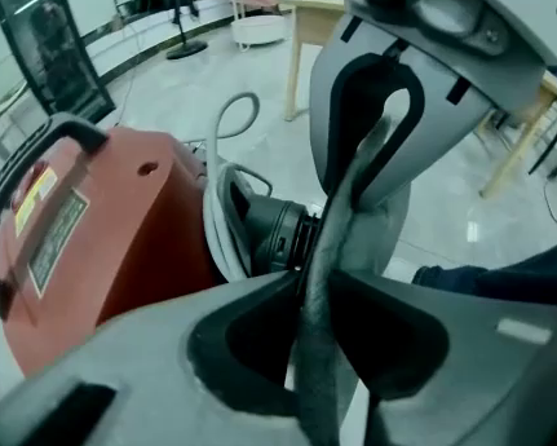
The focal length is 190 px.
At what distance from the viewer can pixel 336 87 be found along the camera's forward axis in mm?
91

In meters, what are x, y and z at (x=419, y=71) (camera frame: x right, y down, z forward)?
(0.063, -0.067, 0.056)

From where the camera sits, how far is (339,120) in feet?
0.345

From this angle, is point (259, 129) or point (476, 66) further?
point (259, 129)

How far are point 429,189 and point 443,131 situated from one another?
66.6cm

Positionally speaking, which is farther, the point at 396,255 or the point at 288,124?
the point at 288,124

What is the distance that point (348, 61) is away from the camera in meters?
0.077

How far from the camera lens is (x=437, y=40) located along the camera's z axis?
42mm

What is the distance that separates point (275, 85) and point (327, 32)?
1.981 feet

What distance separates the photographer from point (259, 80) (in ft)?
3.079

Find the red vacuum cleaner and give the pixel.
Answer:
[93,225]

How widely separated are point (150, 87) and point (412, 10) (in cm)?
166.1

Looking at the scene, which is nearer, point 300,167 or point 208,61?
point 300,167

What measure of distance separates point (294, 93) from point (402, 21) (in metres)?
0.726

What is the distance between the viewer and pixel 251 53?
1.149 metres

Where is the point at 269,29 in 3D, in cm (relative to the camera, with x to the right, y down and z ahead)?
(-14.0, -147.2, 105.0)

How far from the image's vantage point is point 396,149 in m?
0.082

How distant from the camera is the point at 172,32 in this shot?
4.626ft

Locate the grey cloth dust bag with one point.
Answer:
(325, 354)
